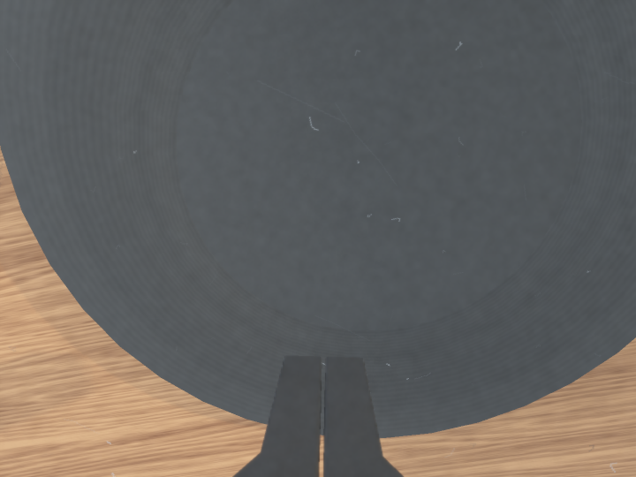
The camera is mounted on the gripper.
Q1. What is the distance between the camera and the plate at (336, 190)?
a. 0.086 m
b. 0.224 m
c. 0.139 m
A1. c

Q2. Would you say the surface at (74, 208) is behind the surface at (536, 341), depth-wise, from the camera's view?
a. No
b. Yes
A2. a

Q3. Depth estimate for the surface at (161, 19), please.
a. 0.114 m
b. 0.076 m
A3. a

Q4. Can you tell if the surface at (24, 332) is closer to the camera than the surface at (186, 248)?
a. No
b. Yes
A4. a

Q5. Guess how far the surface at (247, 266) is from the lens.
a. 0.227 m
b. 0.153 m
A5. b

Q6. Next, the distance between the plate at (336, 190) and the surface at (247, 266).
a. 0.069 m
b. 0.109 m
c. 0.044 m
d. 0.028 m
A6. c

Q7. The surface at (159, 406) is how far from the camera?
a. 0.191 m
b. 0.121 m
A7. a

